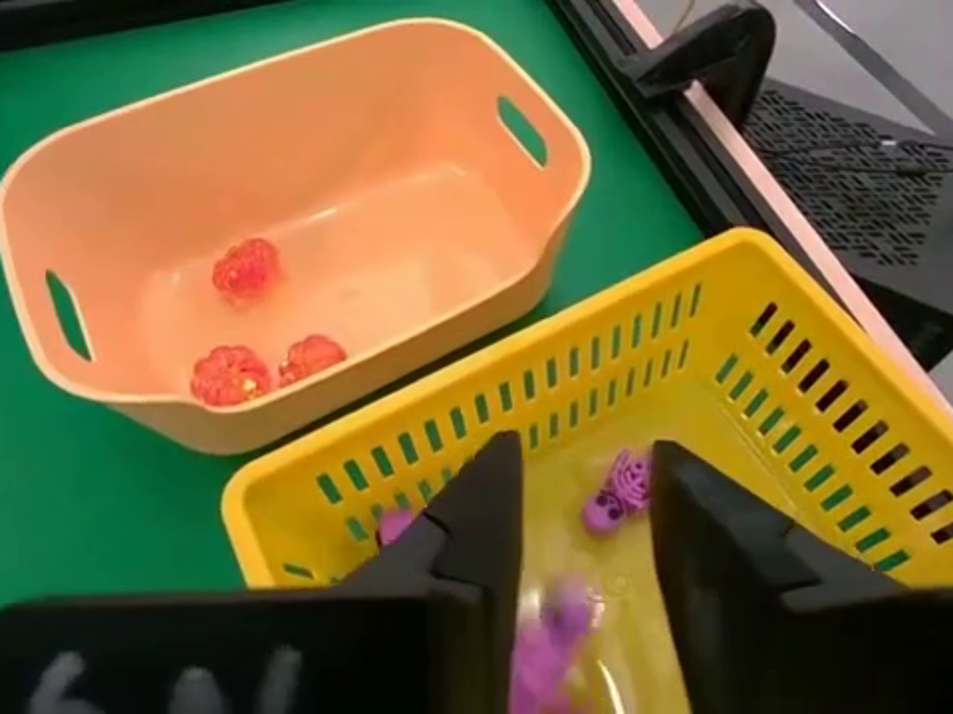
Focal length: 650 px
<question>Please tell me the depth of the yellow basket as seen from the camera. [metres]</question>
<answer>0.177 metres.</answer>
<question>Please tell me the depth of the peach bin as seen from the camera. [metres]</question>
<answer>0.221 metres.</answer>
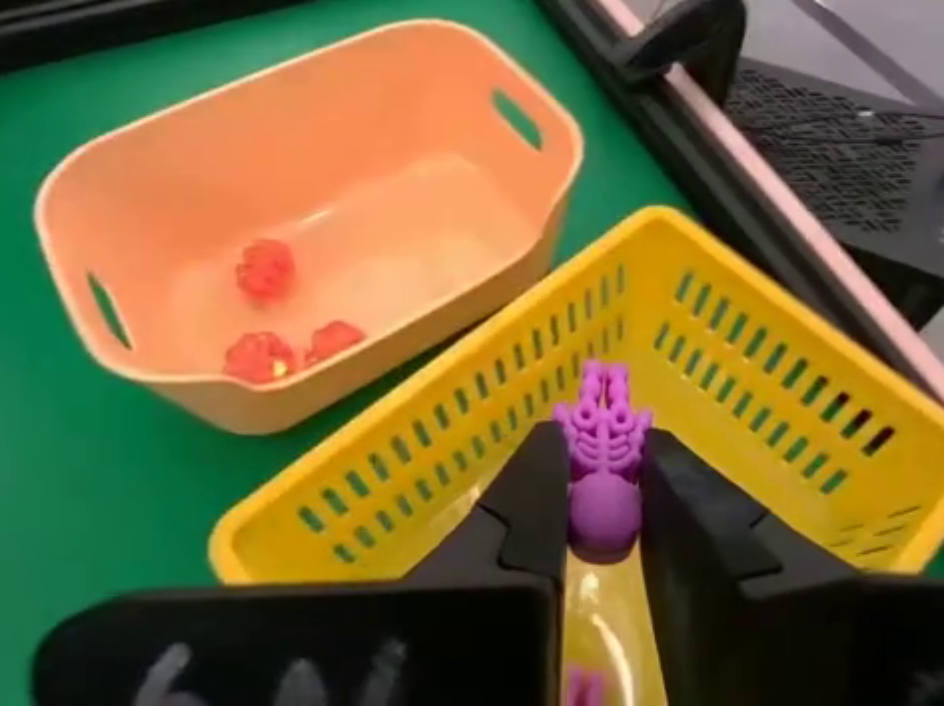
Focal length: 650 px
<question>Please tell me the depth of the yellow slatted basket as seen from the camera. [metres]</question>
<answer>0.197 metres.</answer>
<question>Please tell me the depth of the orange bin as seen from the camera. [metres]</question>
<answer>0.254 metres.</answer>
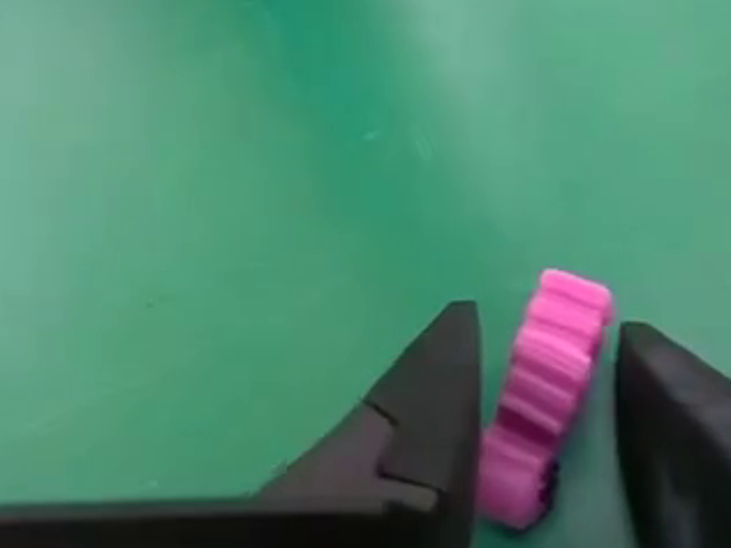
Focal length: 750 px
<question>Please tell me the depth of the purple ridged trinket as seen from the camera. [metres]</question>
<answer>0.095 metres.</answer>
